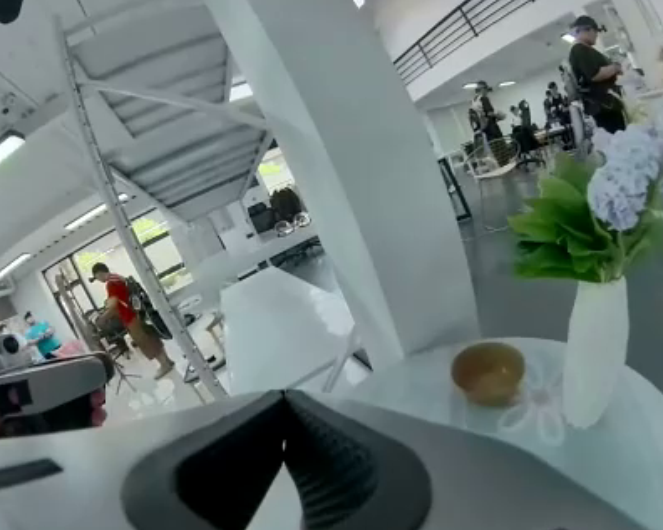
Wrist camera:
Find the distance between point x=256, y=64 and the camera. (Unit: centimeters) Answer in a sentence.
The distance from the camera to point x=256, y=64 is 44.4 cm.
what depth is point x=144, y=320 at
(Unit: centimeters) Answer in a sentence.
From the lens, point x=144, y=320 is about 246.8 cm away.
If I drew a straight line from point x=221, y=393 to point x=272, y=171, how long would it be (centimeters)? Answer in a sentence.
Taking depth into account, point x=221, y=393 and point x=272, y=171 are 470.8 cm apart.
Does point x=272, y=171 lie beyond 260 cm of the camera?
Yes
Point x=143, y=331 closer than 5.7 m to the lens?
Yes
